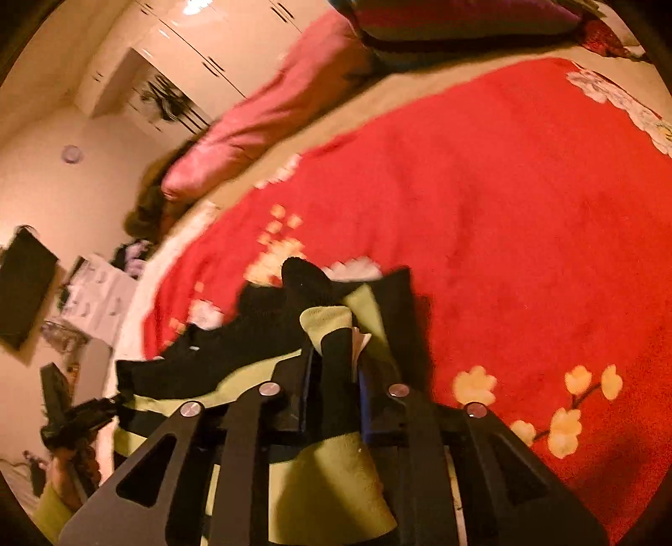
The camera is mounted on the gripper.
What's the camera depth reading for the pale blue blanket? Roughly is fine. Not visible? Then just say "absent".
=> absent
I want to know how far the red flowered blanket at (525, 210) is from the camera. Roughly is fine. Not visible? Then just say "absent".
=> 13 centimetres
Estimate the distance from the camera to the small white tag. Roughly is fine. Not visible? Then just say "absent".
=> 12 centimetres
